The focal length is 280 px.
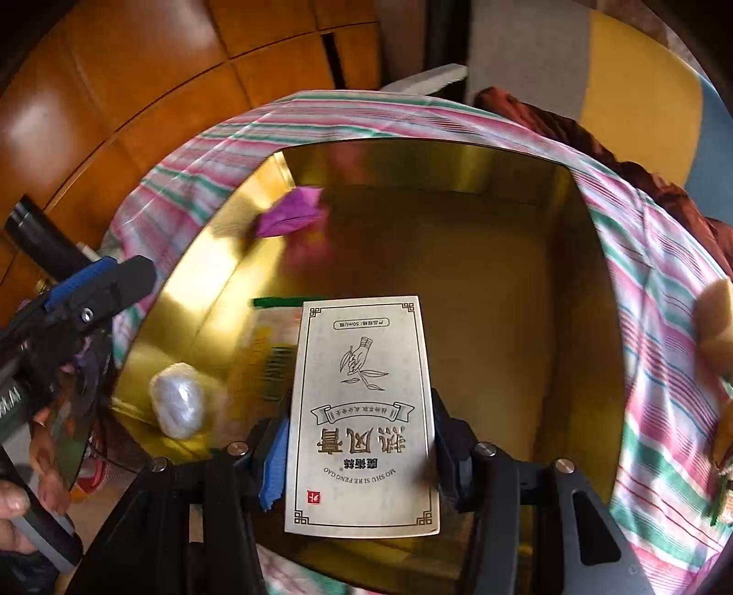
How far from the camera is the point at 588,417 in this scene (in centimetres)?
10.4

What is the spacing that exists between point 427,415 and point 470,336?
0.277 ft

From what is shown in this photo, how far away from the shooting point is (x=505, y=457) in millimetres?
70

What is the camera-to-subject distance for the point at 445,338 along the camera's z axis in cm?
16.4

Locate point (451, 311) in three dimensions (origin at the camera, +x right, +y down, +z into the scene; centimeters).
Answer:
(5.6, -0.7, 17.2)

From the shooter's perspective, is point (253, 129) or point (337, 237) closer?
point (337, 237)

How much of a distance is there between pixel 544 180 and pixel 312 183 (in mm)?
216

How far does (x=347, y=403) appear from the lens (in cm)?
9.6

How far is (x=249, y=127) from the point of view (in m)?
0.449

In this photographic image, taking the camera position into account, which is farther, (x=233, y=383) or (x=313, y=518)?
(x=233, y=383)

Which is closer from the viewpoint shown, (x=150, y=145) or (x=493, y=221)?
(x=493, y=221)

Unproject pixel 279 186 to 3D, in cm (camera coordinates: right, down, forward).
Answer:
(-8.0, -13.1, 24.1)

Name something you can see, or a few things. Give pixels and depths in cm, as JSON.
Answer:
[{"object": "flat card box", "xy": [362, 412], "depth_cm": 9.5}, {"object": "gold tin", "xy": [572, 192], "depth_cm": 15.5}]

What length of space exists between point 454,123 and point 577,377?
35.9 cm

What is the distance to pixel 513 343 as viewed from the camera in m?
0.155

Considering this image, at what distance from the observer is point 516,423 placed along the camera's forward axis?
0.133m

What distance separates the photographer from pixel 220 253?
0.677 ft

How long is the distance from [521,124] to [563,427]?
43.2 centimetres
